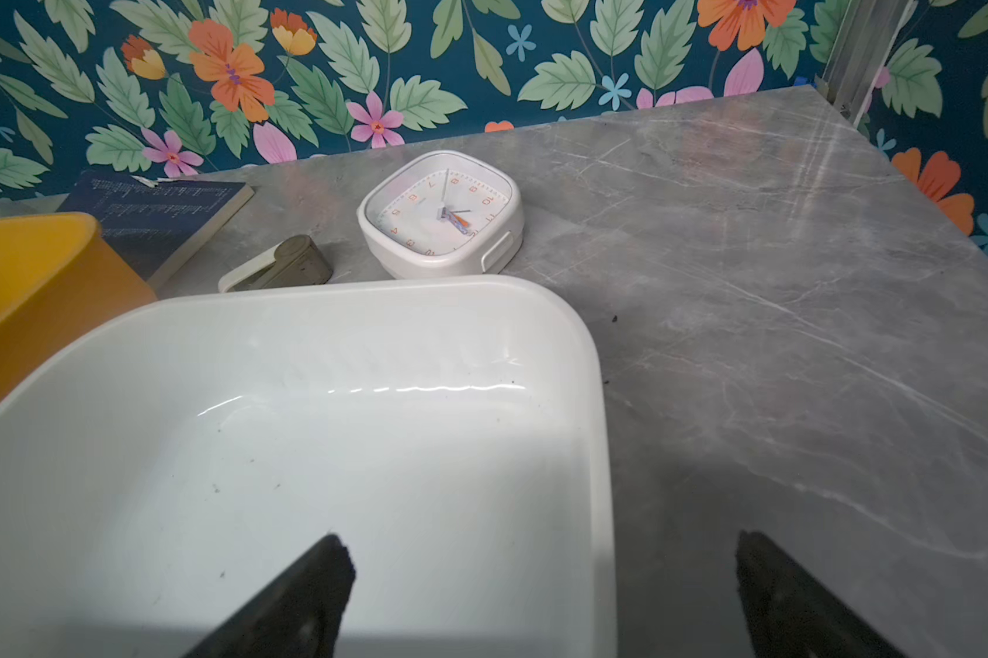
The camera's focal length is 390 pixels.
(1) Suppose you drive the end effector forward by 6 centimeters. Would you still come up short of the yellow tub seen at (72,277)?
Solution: Yes
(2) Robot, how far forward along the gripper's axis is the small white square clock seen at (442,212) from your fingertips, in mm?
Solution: 194 millimeters
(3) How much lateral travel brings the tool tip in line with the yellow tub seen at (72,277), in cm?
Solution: Left by 26.3 centimeters
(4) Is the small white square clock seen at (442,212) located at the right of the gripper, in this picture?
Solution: No
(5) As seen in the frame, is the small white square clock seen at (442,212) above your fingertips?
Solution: Yes
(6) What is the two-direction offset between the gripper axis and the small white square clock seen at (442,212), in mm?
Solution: Left by 59 millimeters and up by 39 millimeters
